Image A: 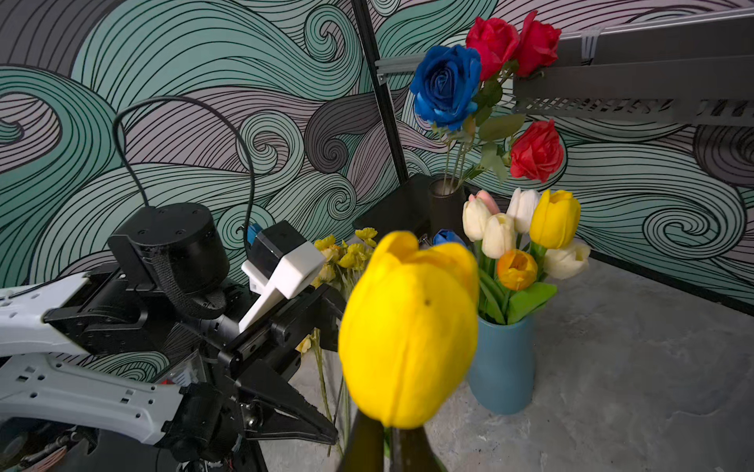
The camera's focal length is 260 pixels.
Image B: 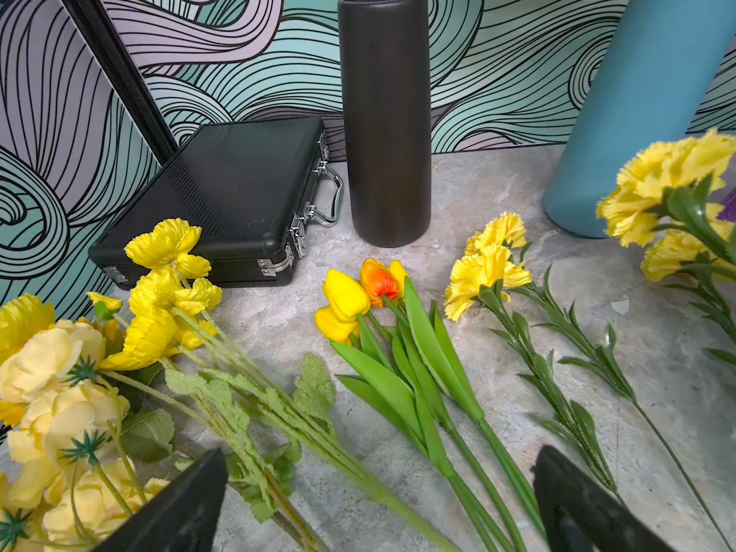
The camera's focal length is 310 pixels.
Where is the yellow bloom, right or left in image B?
left
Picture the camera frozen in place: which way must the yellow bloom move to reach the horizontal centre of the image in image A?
left
